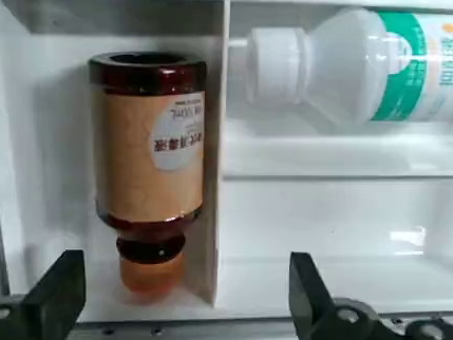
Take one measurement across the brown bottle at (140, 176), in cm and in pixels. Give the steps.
Physical span: about 4.1 cm
Endpoints: (96, 176), (202, 176)
Apparent span = 202 - 96 = 106 px
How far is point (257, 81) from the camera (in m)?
0.150
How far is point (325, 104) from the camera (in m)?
0.155
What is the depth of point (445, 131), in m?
0.195
